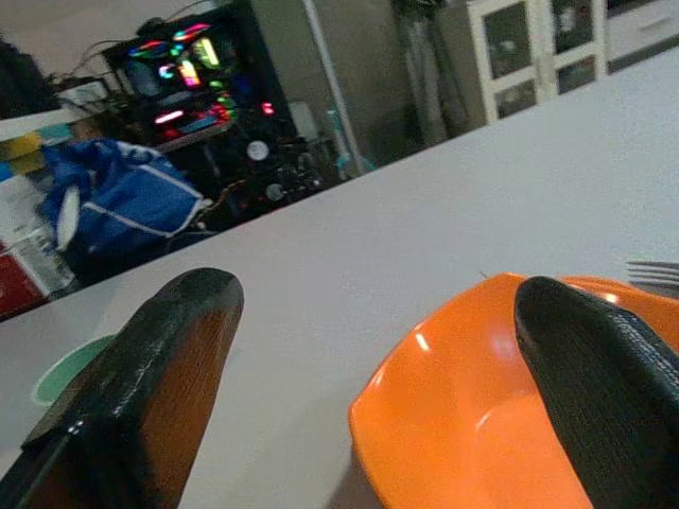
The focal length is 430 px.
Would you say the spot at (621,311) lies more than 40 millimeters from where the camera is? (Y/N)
Y
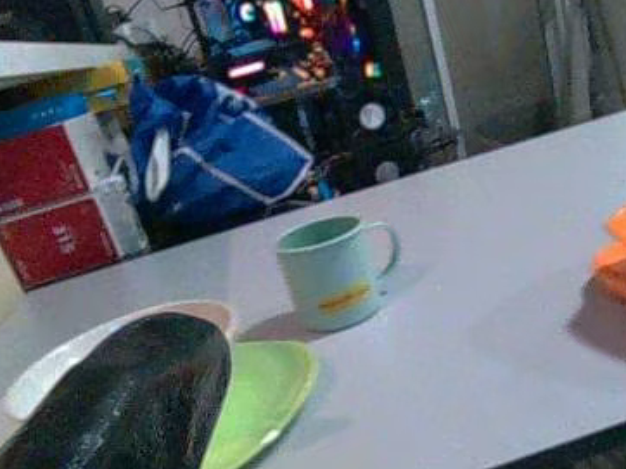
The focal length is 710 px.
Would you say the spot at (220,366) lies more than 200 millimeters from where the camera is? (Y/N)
N
